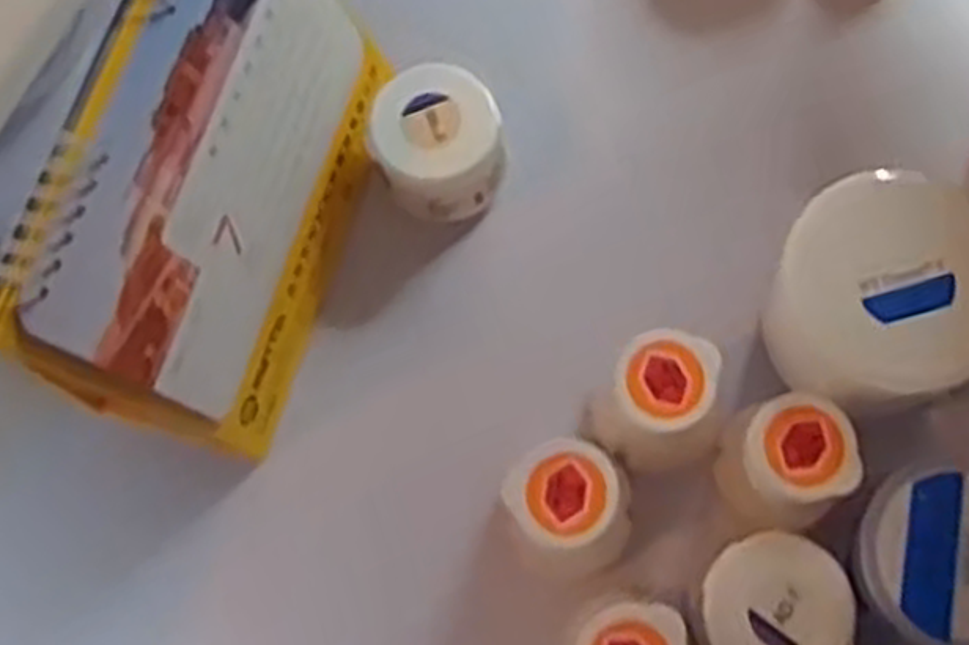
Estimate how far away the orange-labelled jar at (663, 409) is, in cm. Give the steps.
Edge pixels: (655, 330), (654, 472)
True size: about 5.3 cm
Apparent size = sqrt((655 - 654)^2 + (472 - 330)^2) = 142 px
Focal length: about 1210 px
Distance from the camera = focal length * true size / apparent size = 1210 * 5.3 / 142 = 45.2 cm
